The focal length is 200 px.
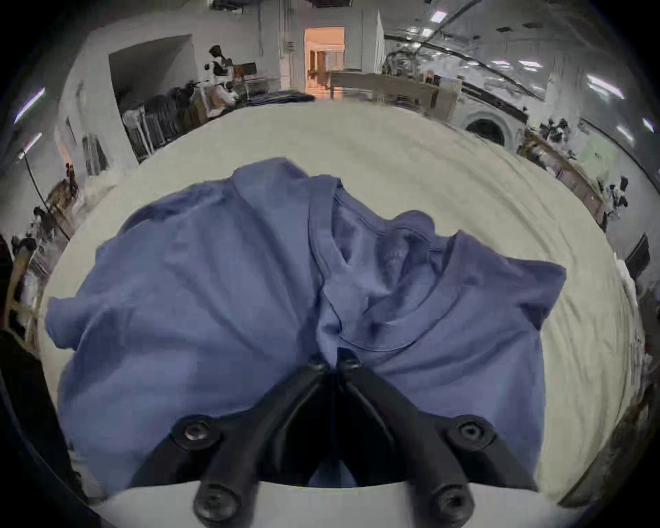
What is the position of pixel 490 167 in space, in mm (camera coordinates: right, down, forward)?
(351, -214, 299)

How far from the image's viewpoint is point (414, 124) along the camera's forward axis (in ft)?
1.371

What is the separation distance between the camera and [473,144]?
1.332 feet

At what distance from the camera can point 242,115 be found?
0.419 m

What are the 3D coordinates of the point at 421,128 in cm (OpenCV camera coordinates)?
(24.2, -36.0, 40.1)

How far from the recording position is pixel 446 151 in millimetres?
303

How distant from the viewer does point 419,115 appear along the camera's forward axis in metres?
0.557

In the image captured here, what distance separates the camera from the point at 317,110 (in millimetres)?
427

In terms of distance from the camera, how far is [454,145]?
1.124 ft

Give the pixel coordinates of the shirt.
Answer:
[199, 285]

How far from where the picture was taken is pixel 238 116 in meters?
0.410

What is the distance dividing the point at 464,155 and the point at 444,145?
0.049 metres
